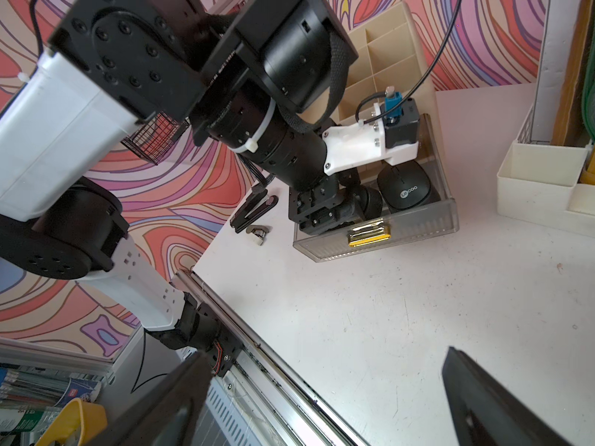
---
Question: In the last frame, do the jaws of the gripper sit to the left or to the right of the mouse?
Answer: left

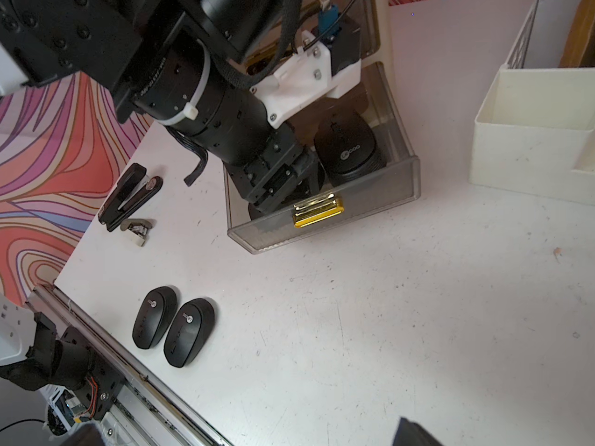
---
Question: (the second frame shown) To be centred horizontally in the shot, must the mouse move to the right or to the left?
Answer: right

